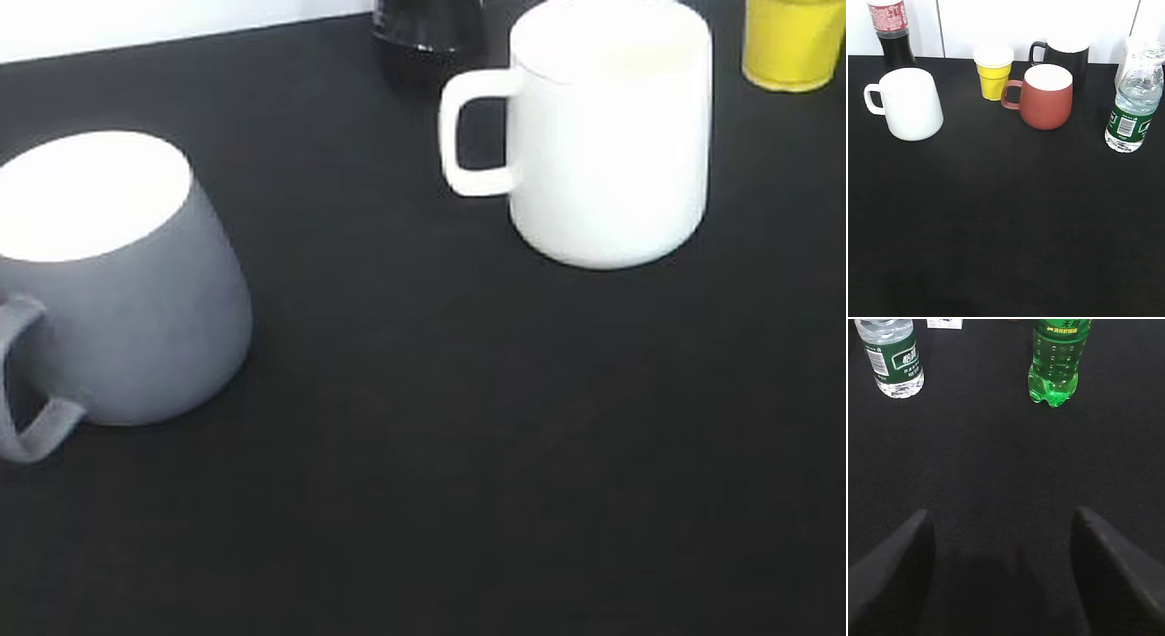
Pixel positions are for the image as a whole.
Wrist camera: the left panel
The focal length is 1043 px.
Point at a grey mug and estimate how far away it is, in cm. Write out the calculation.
Position in the image: (98, 285)
Edge pixels: (44, 143), (134, 424)
Size in pixels = sqrt((134 - 44)^2 + (424 - 143)^2) = 295 px
Physical size: about 10.8 cm
Depth = focal length * physical size / size in pixels = 1043 * 10.8 / 295 = 38.2 cm
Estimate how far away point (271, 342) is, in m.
0.434
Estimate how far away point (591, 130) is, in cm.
42.1
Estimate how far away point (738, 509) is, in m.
0.361
